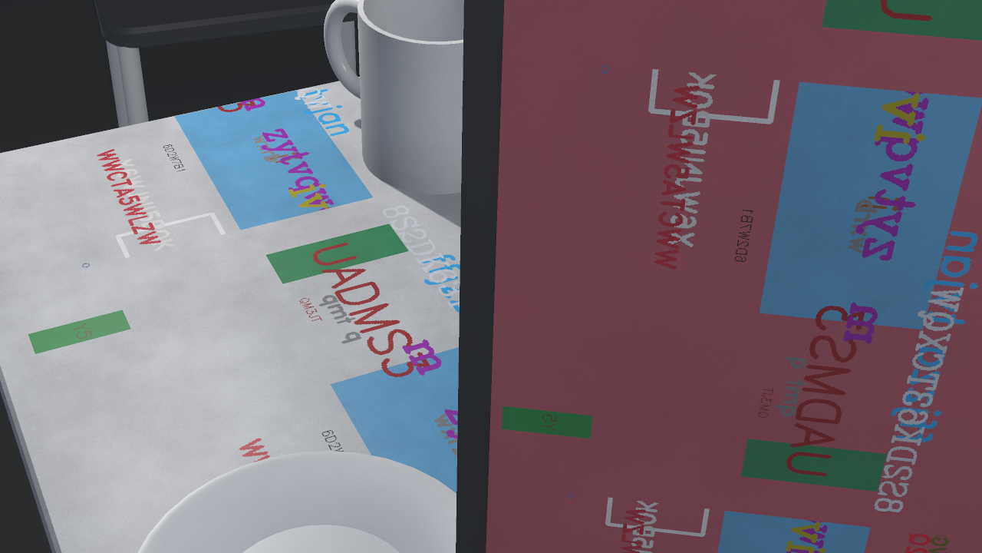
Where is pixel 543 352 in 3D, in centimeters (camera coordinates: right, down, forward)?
(1.4, 2.0, 38.4)

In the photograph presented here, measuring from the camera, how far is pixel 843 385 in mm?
378

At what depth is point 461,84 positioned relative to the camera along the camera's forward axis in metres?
0.78

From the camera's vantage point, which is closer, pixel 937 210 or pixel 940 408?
pixel 937 210

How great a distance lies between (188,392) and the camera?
0.69 meters

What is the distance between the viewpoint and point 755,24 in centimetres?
32.0

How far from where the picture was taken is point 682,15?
321 mm

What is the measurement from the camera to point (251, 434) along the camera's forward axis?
2.186 ft

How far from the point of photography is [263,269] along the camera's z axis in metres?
0.76

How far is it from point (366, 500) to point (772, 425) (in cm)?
27.1

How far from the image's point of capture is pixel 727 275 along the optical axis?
362mm

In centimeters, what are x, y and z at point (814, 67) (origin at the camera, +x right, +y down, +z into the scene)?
(7.1, -4.6, 32.5)

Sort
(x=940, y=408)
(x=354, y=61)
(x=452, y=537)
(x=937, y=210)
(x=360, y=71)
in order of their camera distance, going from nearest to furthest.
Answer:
(x=937, y=210) < (x=940, y=408) < (x=452, y=537) < (x=360, y=71) < (x=354, y=61)

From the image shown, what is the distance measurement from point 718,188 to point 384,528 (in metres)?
0.31

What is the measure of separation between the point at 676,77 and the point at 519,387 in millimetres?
102

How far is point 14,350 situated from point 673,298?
1.433 ft

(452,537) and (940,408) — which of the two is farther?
(452,537)

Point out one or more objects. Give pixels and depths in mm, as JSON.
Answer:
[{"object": "mug", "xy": [406, 88], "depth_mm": 783}]
